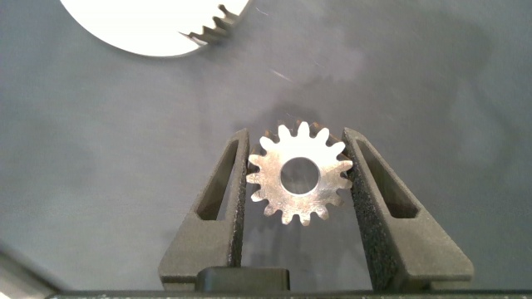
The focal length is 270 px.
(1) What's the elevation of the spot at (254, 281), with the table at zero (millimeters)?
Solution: ~141mm
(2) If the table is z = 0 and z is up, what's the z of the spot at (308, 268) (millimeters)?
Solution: ~0mm
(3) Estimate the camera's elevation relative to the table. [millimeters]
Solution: ~195mm
